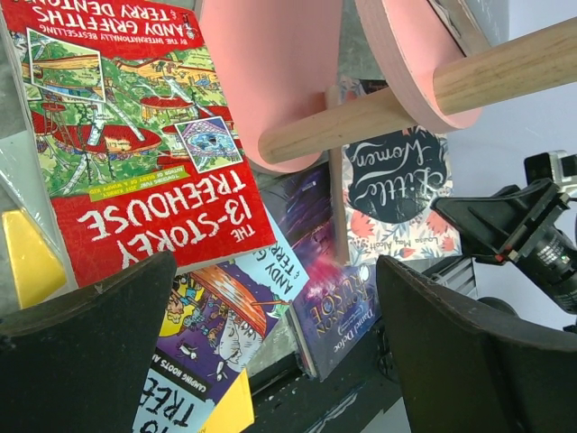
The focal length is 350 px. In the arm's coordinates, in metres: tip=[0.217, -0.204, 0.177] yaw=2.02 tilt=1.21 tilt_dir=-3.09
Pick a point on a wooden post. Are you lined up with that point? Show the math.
Wooden post: pixel (537, 62)
Where the gripper would land if lowered vertically: (184, 263)
Gap right in the picture ~ 0.093 m
Gap up in the picture ~ 0.096 m
Picture right, in the arm's axes = (cos(yaw), sin(yaw)) = (cos(2.02), sin(2.02)) = (-0.434, 0.901)
Picture up, in the arm's axes = (-sin(yaw), cos(yaw)) = (-0.901, -0.434)
Move = gap right * picture right + gap up * picture up = 0.093 * (-0.434, 0.901) + 0.096 * (-0.901, -0.434) = (-0.127, 0.042) m
Goal = tip + move = (0.217, -0.204) + (-0.127, 0.042) = (0.090, -0.162) m
Length of the move = sqrt((-0.127)**2 + 0.042**2) = 0.134 m
Lined up (within 0.02 m)? 0.134 >= 0.02, so no
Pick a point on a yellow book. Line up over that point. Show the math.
Yellow book: pixel (233, 415)
Where the gripper would land if lowered vertically: (184, 263)
Gap right in the picture ~ 0.099 m
Gap up in the picture ~ -0.129 m
Picture right, in the arm's axes = (cos(yaw), sin(yaw)) = (cos(2.02), sin(2.02)) = (-0.434, 0.901)
Picture up, in the arm's axes = (-sin(yaw), cos(yaw)) = (-0.901, -0.434)
Move = gap right * picture right + gap up * picture up = 0.099 * (-0.434, 0.901) + (-0.129) * (-0.901, -0.434) = (0.073, 0.145) m
Goal = tip + move = (0.217, -0.204) + (0.073, 0.145) = (0.290, -0.059) m
Length of the move = sqrt(0.073**2 + 0.145**2) = 0.162 m
Lined up before the move (within 0.02 m)? 0.162 >= 0.02, so no
